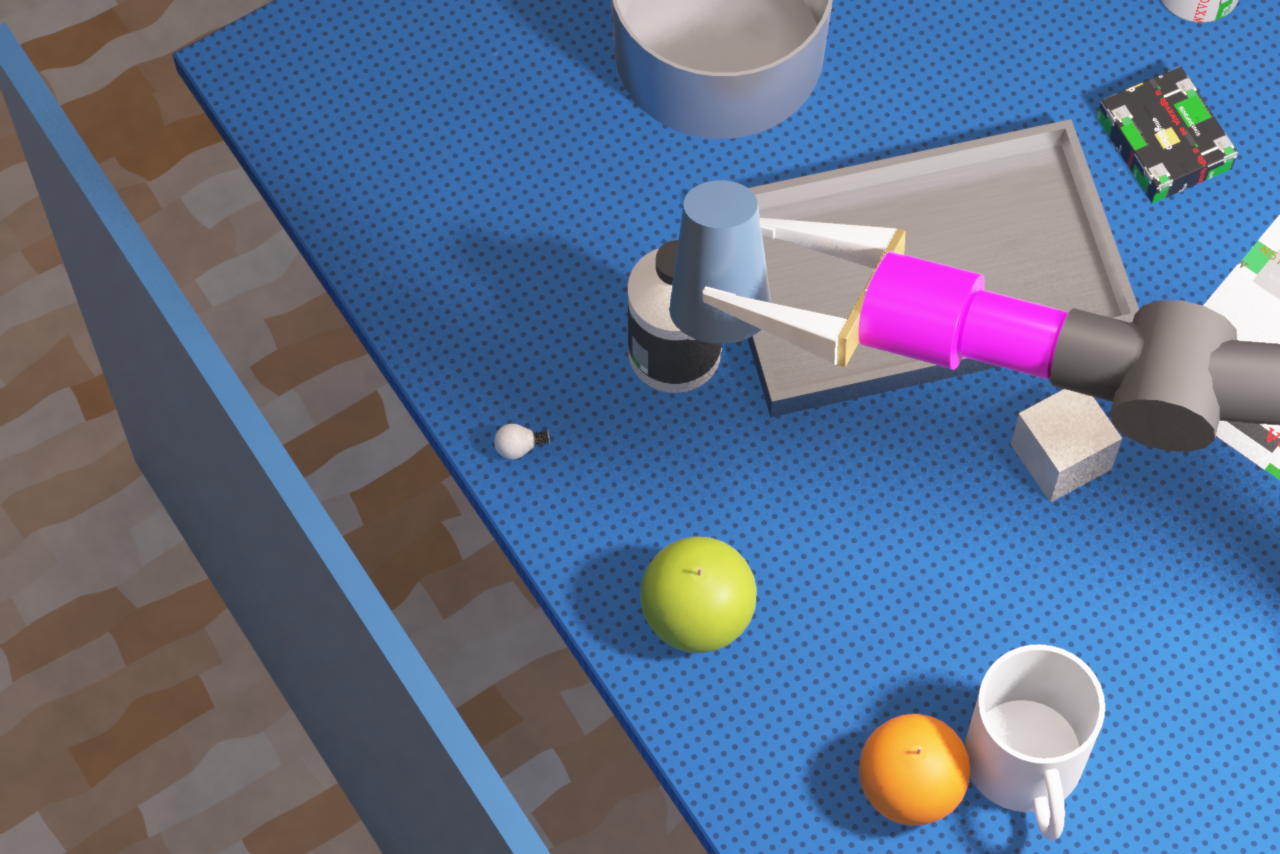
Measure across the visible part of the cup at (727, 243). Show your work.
Actual span ≈ 10.2 cm
Endpoints: (714, 342), (736, 183)
Span in pixels = √((736 − 714)² + (342 − 183)²) = 161 px
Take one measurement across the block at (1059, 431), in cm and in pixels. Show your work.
Actual span ≈ 7.1 cm
Endpoints: (1039, 402), (1092, 479)
Span in pixels = √((1092 − 1039)² + (479 − 402)²) = 93 px
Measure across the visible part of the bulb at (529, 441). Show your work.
Actual span ≈ 4.1 cm
Endpoints: (494, 441), (549, 441)
Span in pixels = 549 − 494 = 55 px
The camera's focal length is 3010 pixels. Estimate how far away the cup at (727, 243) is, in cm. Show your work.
Distance from the camera = focal length × actual span ÷ span in pixels = 3010 × 10.2 ÷ 161 = 190.7 cm
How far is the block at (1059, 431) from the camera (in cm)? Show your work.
Distance from the camera = focal length × actual span ÷ span in pixels = 3010 × 7.1 ÷ 93 = 229.8 cm
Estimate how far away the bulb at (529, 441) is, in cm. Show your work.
Distance from the camera = focal length × actual span ÷ span in pixels = 3010 × 4.1 ÷ 55 = 224.4 cm
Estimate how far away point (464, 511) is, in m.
2.88
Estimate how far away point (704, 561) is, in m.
2.10
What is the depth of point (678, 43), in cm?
236.4
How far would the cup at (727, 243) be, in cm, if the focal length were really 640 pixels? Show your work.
Distance from the camera = focal length × actual span ÷ span in pixels = 640 × 10.2 ÷ 161 = 40.5 cm
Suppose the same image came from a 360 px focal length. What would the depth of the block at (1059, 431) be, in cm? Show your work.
Distance from the camera = focal length × actual span ÷ span in pixels = 360 × 7.1 ÷ 93 = 27.5 cm
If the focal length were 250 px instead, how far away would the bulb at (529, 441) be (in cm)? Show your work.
Distance from the camera = focal length × actual span ÷ span in pixels = 250 × 4.1 ÷ 55 = 18.6 cm
